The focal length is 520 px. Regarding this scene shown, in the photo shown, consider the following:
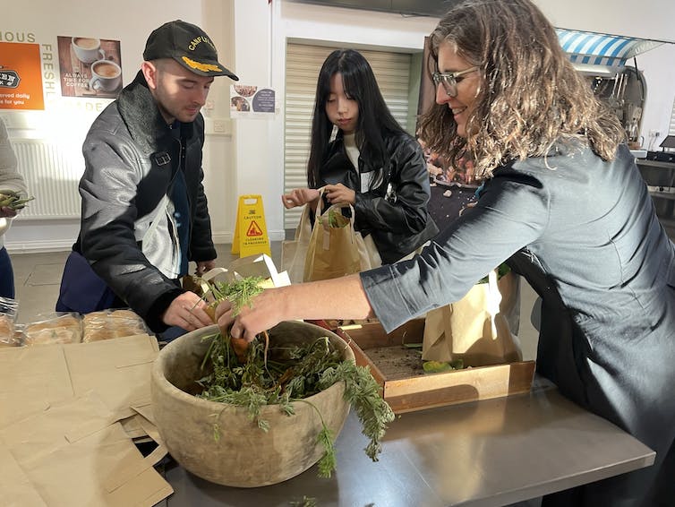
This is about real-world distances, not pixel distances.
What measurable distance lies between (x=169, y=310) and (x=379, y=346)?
57 centimetres

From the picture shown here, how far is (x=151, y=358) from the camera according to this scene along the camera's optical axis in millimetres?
1215

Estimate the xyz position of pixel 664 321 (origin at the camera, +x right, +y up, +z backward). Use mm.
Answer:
(750, -155, -1188)

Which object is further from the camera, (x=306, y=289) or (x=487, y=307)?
(x=487, y=307)

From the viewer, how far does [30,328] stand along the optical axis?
1.34 meters

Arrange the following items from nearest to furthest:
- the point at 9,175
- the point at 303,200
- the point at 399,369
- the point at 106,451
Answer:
1. the point at 106,451
2. the point at 399,369
3. the point at 303,200
4. the point at 9,175

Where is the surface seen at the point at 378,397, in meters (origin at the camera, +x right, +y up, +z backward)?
(0.07, -0.24, -0.88)

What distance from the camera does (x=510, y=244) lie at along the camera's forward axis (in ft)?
3.32

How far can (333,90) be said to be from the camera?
6.89 ft

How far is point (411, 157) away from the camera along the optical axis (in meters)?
2.13

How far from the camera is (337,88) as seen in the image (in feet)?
6.81

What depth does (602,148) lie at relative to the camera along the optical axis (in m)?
1.08

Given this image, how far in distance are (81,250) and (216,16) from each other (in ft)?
13.9

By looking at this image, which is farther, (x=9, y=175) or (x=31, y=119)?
(x=31, y=119)

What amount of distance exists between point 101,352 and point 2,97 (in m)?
4.59

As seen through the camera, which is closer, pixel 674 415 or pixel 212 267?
pixel 674 415

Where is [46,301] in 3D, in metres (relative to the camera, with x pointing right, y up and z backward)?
(-2.22, -0.36, -3.94)

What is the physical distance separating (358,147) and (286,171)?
4.15 meters

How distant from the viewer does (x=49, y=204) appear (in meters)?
5.08

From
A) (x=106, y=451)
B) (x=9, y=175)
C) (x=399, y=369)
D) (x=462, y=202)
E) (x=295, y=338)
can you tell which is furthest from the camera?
(x=462, y=202)

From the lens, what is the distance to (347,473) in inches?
37.3

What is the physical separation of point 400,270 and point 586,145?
1.56 ft

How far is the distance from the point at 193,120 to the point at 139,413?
1138 millimetres
